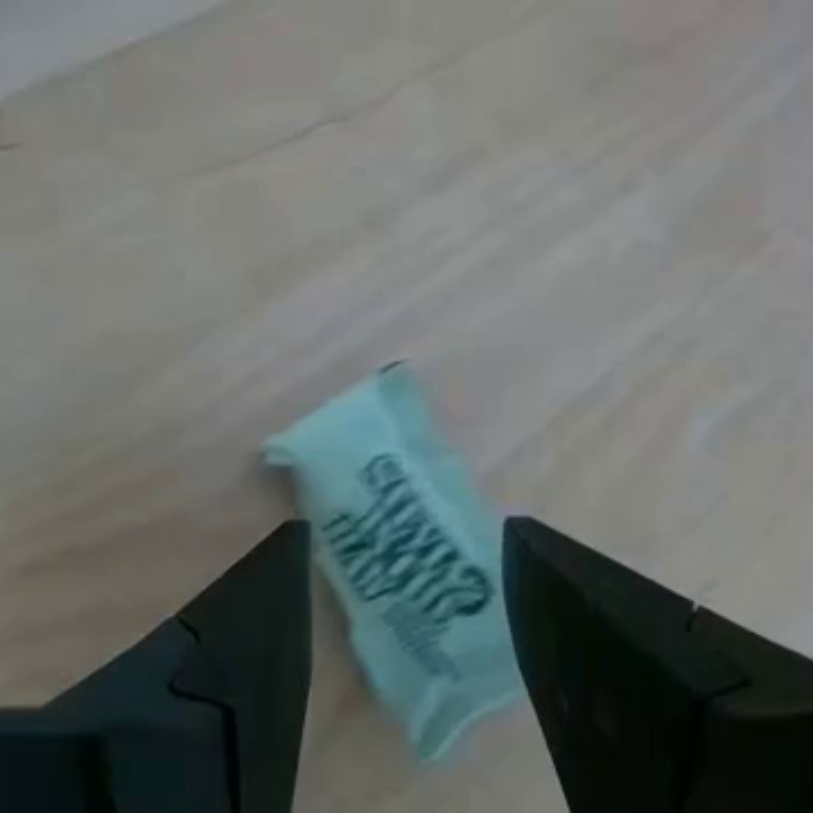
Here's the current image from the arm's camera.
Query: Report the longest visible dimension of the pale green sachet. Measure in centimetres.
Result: about 5.8 cm
